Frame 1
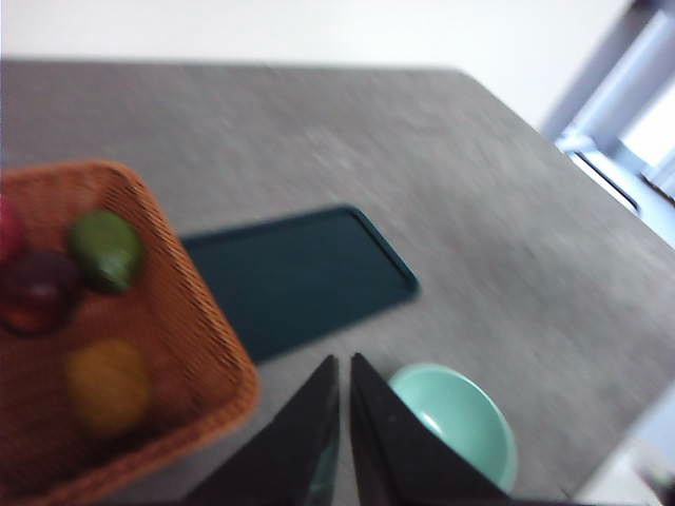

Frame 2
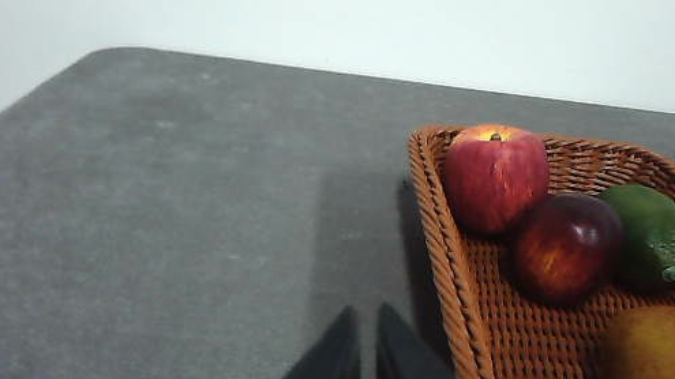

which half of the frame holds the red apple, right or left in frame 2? Right
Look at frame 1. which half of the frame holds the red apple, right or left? Left
